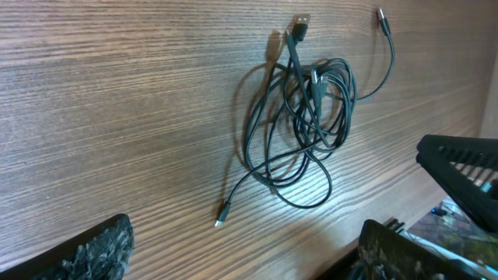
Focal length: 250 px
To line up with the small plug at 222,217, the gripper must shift left.
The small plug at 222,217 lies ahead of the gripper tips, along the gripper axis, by 127 mm.
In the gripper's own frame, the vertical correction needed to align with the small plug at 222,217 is 113 mm down.
